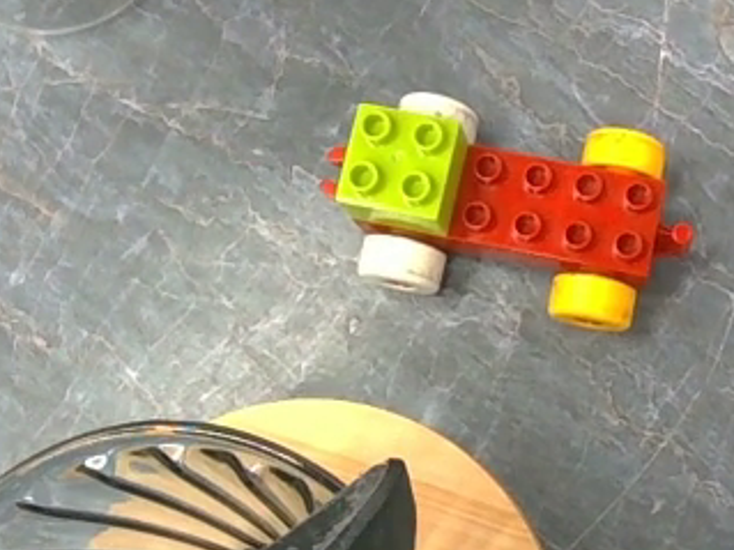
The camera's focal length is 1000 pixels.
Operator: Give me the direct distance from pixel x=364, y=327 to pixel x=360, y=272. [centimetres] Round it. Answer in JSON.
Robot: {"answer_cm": 2}
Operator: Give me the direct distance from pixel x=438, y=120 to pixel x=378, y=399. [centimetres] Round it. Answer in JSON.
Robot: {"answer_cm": 10}
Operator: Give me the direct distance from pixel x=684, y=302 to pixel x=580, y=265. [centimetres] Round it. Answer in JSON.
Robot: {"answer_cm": 4}
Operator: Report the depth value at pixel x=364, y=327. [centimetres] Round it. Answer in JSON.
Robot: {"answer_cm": 35}
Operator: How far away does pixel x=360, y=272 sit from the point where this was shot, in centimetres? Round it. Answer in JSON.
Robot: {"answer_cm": 33}
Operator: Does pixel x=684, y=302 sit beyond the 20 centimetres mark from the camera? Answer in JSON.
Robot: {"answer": true}
